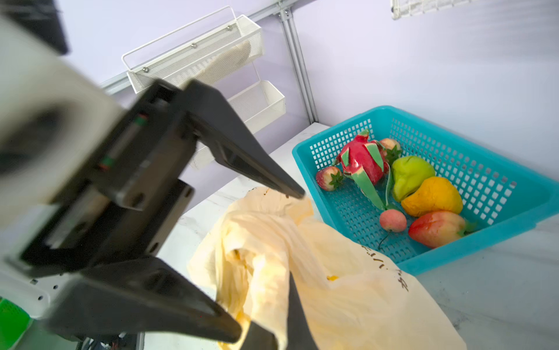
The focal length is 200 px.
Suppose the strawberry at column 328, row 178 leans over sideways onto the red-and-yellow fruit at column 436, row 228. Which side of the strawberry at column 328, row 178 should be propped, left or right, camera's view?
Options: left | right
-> right
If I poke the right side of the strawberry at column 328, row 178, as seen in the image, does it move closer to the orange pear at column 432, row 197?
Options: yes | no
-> no
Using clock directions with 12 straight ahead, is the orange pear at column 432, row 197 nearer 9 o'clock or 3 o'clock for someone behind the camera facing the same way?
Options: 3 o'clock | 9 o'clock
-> 3 o'clock
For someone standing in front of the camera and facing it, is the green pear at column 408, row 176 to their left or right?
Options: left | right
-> left
